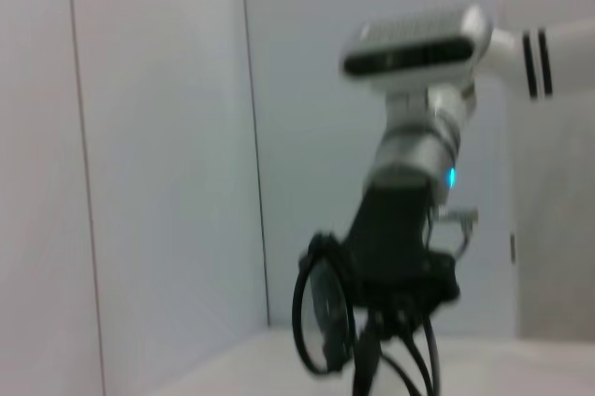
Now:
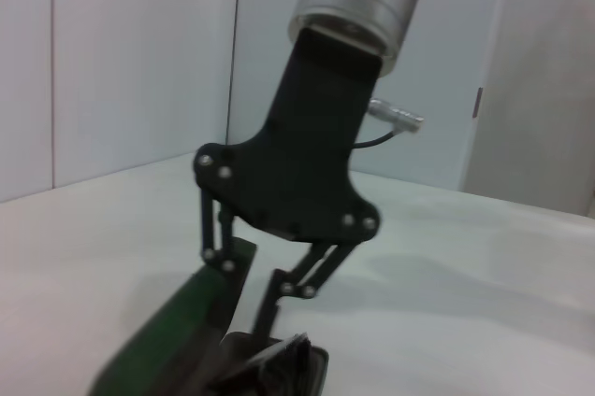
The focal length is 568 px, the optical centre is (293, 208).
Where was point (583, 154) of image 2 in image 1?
out of view
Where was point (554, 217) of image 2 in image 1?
out of view
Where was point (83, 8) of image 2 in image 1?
[121, 225]
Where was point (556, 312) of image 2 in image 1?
out of view
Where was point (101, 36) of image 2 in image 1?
[139, 246]
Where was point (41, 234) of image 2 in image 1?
out of view
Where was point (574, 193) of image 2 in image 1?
out of view
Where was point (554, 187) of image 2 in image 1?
out of view
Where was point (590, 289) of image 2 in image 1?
out of view
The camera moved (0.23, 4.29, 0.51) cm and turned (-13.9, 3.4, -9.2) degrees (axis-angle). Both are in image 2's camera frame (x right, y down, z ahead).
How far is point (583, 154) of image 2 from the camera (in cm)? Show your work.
Same point in image 1: out of view, so can't triangulate
Depth by eye ≈ 184.2 cm
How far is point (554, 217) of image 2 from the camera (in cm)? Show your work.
Same point in image 1: out of view, so can't triangulate
Depth by eye ≈ 77.5 cm
